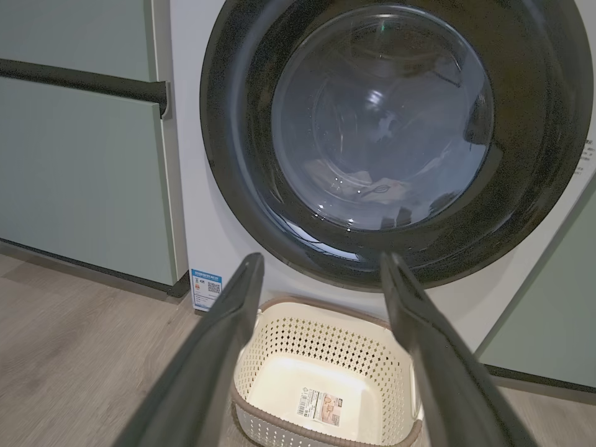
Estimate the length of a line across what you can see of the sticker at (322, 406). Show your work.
Real size ≈ 7.8 cm
Endpoints: (299, 400), (340, 412)
Size in pixels = √((340 − 299)² + (412 − 400)²) = 43 px
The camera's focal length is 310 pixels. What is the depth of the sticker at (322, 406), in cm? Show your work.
Distance = focal length × real size / size in pixels = 310 × 7.8 / 43 = 56.2 cm
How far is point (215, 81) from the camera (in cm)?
38.6
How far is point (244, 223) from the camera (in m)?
0.49
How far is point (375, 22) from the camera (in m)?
0.36
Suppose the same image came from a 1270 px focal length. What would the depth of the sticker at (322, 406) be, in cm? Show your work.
Distance = focal length × real size / size in pixels = 1270 × 7.8 / 43 = 230.4 cm
